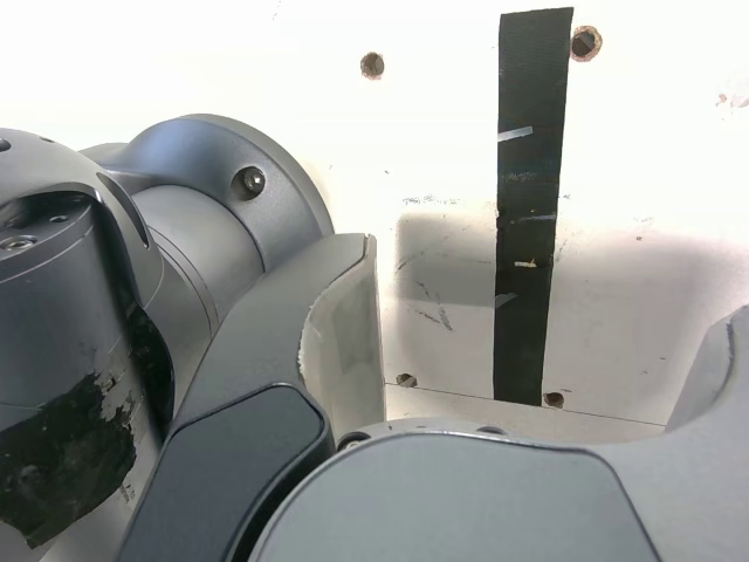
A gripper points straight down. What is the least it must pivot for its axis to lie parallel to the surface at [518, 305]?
89°.

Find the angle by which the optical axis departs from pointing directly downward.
35°.

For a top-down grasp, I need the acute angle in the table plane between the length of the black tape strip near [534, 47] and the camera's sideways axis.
83°.

